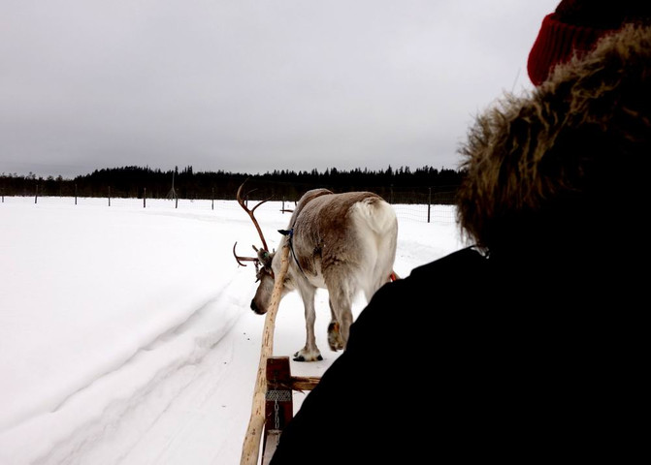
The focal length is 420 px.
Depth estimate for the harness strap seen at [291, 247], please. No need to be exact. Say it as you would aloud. Two hundred seventy-eight centimetres
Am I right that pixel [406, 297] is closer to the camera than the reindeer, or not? Yep
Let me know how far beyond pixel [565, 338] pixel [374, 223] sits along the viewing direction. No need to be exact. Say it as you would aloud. One hundred fifty-one centimetres
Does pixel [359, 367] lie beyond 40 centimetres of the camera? Yep
